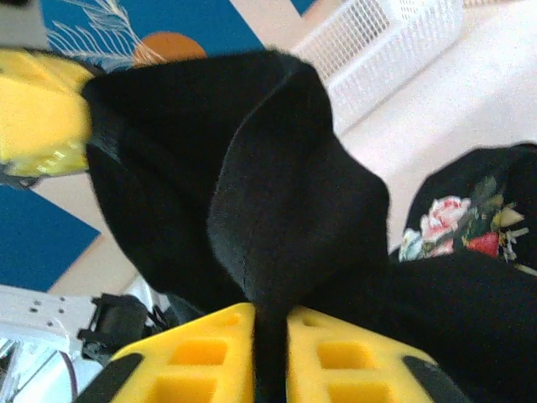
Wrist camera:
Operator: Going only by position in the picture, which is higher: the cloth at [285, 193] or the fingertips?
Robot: The cloth at [285, 193].
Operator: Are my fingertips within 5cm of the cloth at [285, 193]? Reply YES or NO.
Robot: YES.
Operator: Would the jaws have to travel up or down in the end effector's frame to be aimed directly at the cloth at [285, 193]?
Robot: Up.
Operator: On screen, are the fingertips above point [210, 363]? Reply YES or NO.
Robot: YES.
